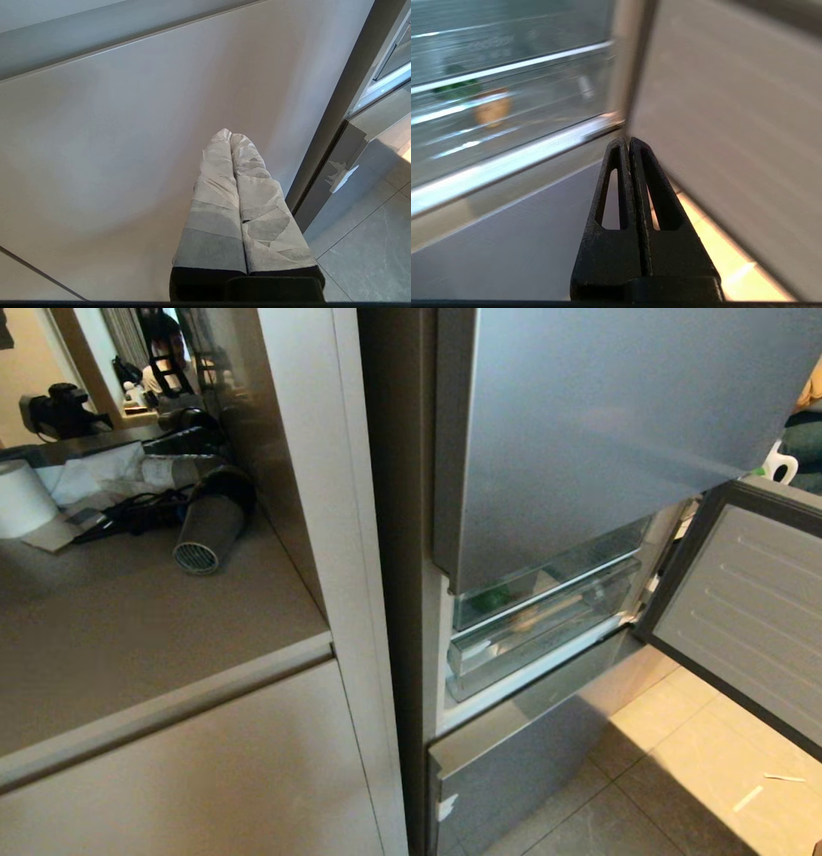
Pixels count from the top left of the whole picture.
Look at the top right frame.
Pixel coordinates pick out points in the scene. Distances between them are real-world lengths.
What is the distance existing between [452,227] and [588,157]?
0.296 meters

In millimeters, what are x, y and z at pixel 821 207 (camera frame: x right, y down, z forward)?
(236, 62, 324)

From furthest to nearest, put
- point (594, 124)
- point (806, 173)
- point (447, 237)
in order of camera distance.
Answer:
point (594, 124), point (447, 237), point (806, 173)

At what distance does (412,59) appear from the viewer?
34.3 centimetres

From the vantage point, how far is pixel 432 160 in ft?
1.421

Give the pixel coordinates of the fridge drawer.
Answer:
(437, 141)

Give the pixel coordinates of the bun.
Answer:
[491,112]

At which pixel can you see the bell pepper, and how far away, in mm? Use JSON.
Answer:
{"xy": [456, 86], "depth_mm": 394}

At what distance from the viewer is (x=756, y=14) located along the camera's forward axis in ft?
0.968

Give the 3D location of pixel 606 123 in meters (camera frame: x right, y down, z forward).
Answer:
(-0.024, -0.070, 0.642)

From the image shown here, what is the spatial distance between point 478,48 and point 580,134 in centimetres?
28.0

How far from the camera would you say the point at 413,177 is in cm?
42.6

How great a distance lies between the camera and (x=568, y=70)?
1.657 ft

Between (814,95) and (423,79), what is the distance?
47.2cm

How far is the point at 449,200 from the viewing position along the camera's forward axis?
0.482 metres

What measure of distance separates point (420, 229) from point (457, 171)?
11.1 centimetres

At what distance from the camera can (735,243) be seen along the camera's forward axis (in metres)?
0.441

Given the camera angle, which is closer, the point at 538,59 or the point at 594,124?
the point at 538,59

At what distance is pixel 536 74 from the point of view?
1.541 ft

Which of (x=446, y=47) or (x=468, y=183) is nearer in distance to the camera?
(x=446, y=47)
